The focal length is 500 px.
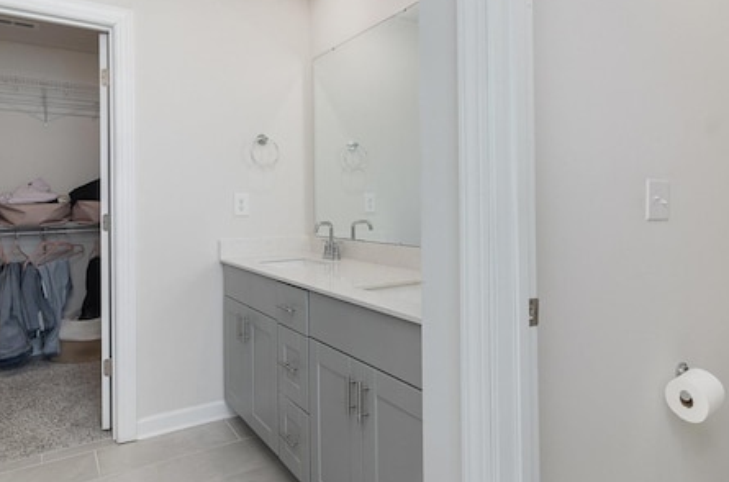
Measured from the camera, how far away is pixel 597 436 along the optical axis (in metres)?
1.22

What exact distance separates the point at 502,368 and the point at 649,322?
0.63 metres

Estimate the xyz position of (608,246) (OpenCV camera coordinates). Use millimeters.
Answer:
(609, 14, 1221)

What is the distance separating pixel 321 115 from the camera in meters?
2.82

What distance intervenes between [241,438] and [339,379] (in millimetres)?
1127

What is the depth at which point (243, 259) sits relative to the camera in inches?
104

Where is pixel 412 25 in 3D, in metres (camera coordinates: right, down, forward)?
(0.21, -0.95, 2.16)

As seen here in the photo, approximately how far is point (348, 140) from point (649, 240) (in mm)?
1651

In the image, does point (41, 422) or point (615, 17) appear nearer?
point (615, 17)

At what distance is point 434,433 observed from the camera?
1.09 m

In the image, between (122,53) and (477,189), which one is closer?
(477,189)

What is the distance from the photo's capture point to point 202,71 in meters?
2.62

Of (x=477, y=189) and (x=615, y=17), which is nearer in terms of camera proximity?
(x=477, y=189)

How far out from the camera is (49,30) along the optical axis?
11.8 ft

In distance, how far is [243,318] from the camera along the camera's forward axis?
2.45 meters

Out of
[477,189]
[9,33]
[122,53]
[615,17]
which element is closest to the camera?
[477,189]

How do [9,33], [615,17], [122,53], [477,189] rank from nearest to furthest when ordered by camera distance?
1. [477,189]
2. [615,17]
3. [122,53]
4. [9,33]

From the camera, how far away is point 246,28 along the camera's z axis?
8.97 ft

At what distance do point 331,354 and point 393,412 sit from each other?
0.36 m

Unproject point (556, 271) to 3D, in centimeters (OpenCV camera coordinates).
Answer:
(43, 7, 111)

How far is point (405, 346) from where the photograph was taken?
4.33 feet

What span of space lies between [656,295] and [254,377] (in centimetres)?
169

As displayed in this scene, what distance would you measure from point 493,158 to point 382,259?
1.53 metres
